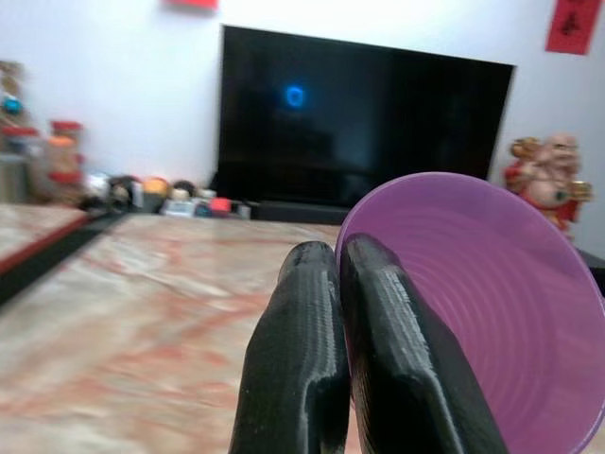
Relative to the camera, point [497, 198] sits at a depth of 0.116 metres.
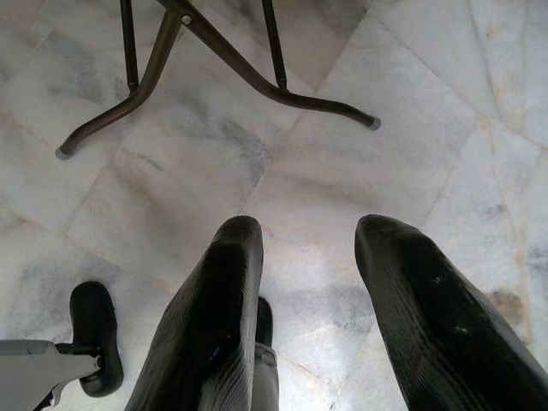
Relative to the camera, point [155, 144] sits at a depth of 0.704 metres.
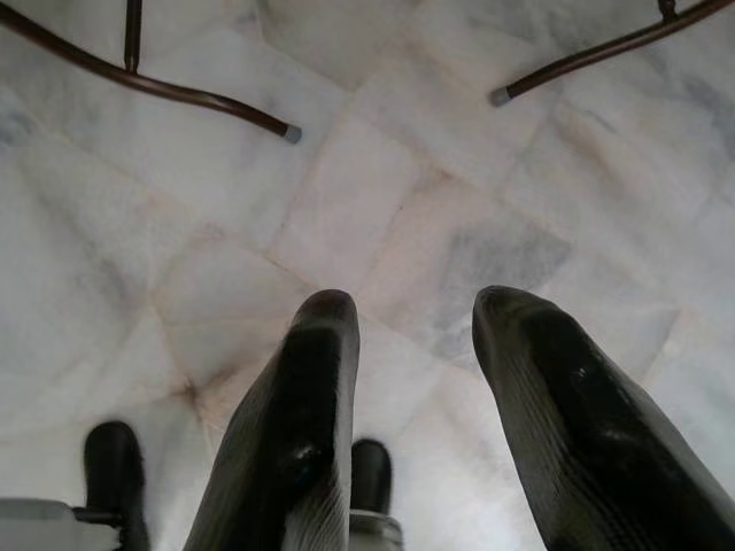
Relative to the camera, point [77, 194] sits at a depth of 0.697 metres.
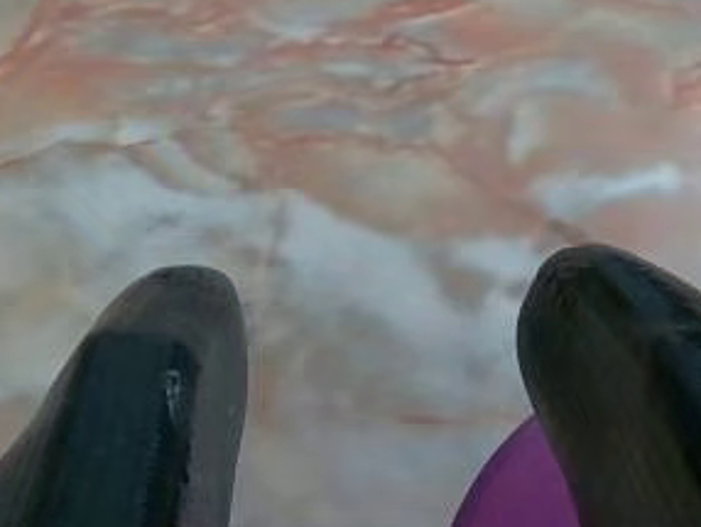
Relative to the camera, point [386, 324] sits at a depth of 0.222 metres.
